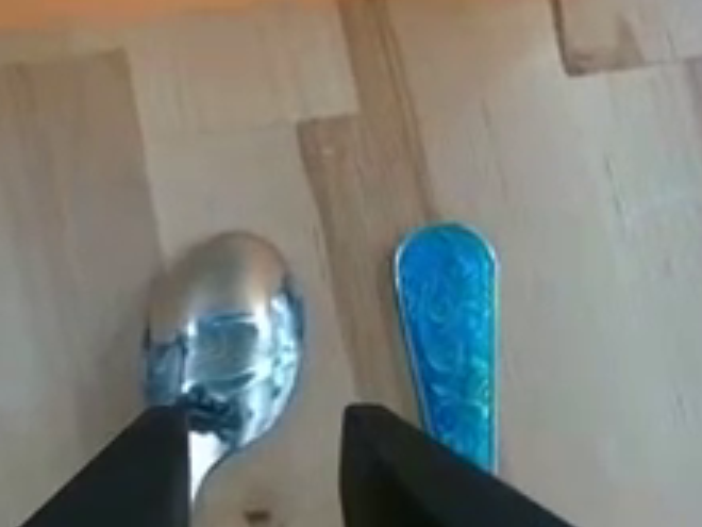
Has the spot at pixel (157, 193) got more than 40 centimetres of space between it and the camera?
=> no
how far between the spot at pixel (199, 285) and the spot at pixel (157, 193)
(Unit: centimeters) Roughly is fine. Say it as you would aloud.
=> two centimetres
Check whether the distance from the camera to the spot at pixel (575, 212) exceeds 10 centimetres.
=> yes
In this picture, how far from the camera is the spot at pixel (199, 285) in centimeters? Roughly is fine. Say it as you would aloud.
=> nineteen centimetres
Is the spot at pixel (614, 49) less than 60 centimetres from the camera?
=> yes
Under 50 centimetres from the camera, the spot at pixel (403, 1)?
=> yes
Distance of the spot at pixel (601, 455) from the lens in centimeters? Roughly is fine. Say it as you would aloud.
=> twenty-one centimetres
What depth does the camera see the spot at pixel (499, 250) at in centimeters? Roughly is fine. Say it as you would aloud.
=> twenty-one centimetres
